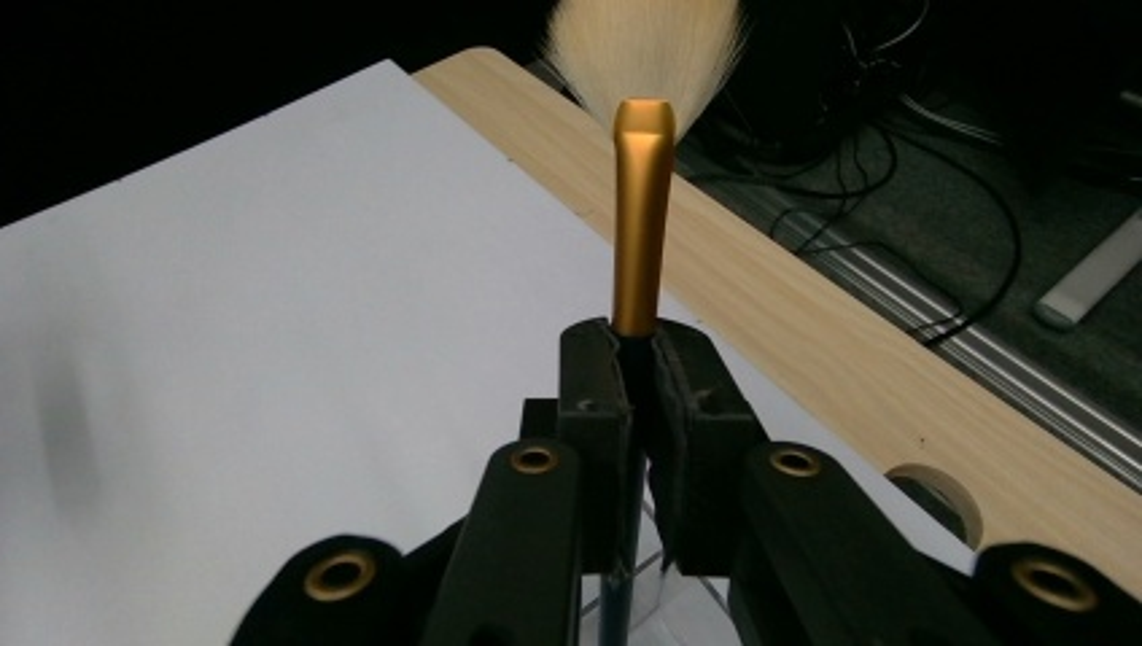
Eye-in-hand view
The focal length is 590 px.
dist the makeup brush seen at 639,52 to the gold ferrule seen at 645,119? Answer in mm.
11
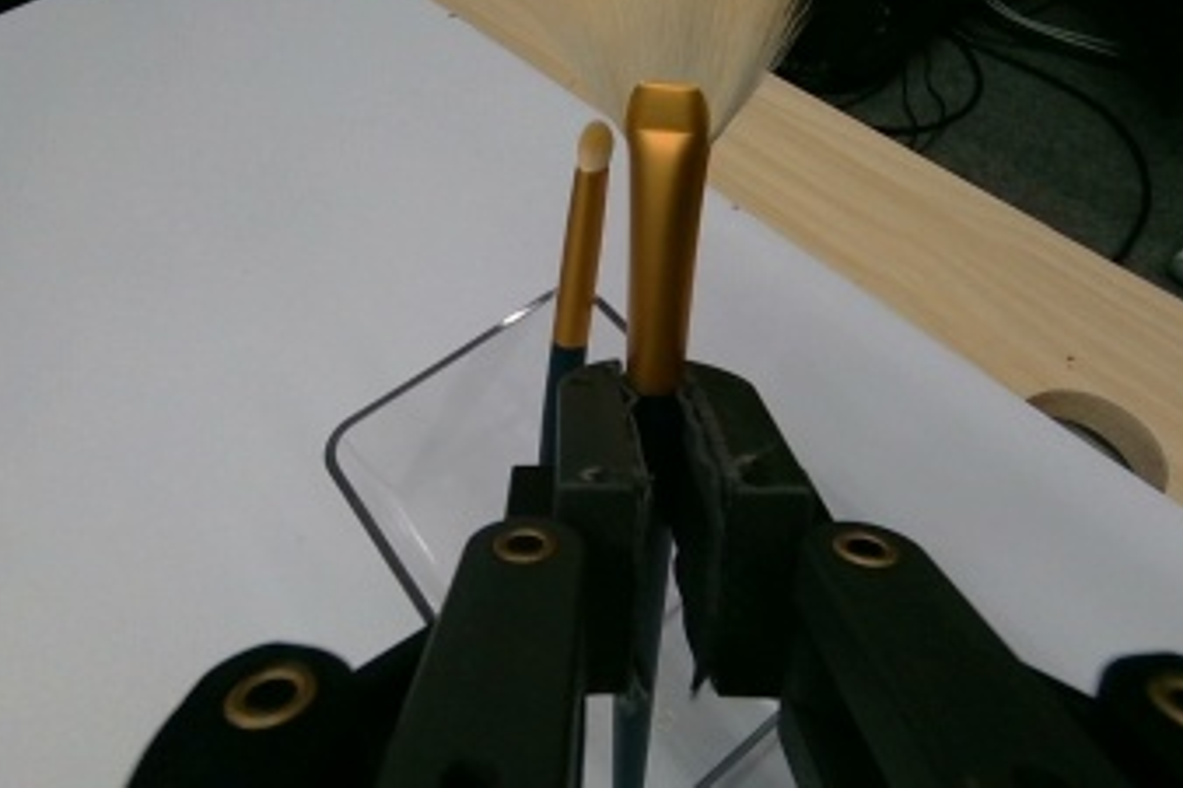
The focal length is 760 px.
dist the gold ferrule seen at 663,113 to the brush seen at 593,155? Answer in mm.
52
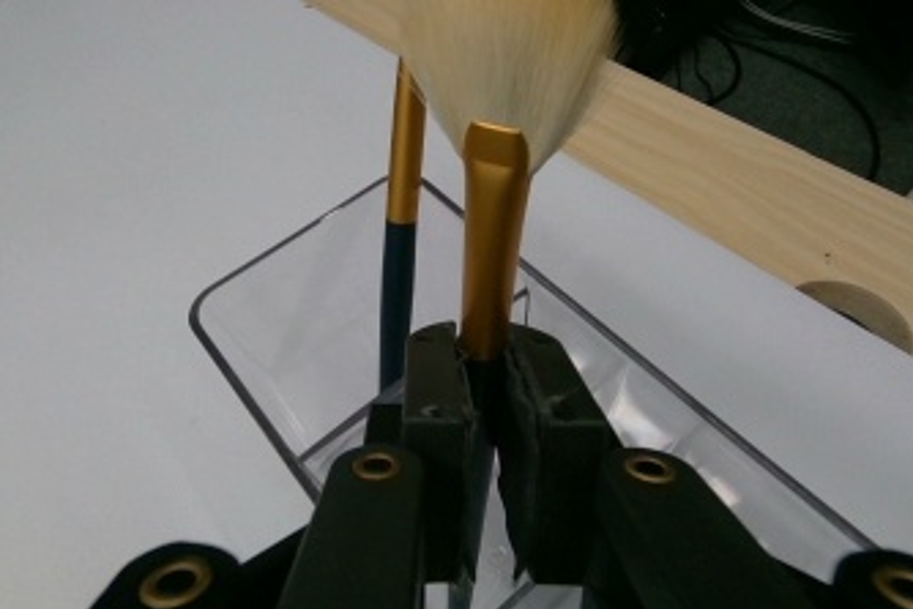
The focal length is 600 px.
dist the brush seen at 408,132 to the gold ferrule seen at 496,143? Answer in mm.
39
